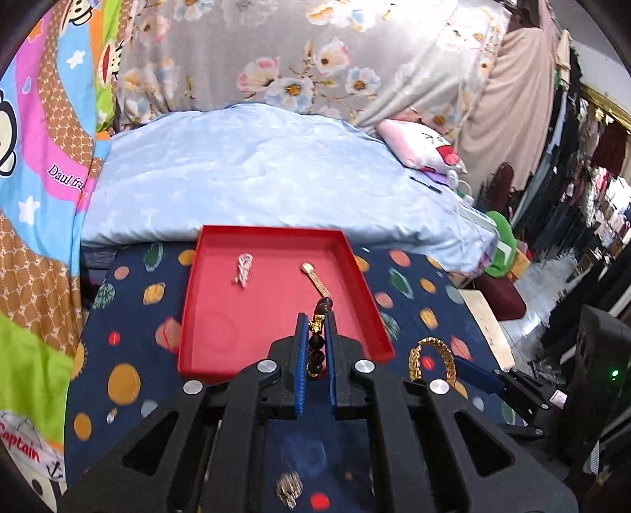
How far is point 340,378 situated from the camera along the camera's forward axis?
0.075 m

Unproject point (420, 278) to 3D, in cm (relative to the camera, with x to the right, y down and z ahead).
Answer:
(21.3, 4.5, 45.7)

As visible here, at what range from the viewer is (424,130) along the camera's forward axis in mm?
949

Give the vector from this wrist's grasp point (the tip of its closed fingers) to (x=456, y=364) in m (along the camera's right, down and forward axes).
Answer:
(0.126, 0.062, 0.045)

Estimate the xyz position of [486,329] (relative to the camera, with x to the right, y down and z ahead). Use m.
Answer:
(0.650, 0.278, 0.727)

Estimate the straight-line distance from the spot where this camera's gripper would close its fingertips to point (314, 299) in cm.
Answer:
23.5

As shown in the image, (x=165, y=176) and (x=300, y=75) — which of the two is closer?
(x=165, y=176)

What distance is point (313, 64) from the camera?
2.653 feet

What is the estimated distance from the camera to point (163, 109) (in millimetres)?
783

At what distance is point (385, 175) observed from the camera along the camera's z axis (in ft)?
2.507

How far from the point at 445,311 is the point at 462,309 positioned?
5.5 centimetres

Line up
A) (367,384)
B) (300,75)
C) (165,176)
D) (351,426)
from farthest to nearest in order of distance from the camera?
1. (300,75)
2. (165,176)
3. (351,426)
4. (367,384)

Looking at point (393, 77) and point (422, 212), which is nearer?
point (422, 212)

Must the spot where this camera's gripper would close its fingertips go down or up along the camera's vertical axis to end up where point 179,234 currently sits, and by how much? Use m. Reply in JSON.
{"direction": "up", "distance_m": 0.072}

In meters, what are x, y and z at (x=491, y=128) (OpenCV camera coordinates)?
(0.944, -0.688, 0.906)

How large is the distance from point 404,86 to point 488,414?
1.271 meters

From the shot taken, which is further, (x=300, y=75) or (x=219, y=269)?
(x=300, y=75)

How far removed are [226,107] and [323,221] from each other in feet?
2.804

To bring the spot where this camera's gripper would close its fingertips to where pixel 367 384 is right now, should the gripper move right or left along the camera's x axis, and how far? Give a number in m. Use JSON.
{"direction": "right", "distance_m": 0.017}

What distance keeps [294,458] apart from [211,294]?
0.799ft

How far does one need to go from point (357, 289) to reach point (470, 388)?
0.831 ft

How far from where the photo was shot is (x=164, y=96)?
28.94 inches

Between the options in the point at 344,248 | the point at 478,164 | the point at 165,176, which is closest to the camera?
the point at 344,248

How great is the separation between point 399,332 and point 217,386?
328 mm

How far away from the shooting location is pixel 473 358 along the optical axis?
0.329 m

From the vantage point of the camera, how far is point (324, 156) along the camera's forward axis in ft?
2.487

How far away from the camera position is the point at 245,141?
70.6 cm
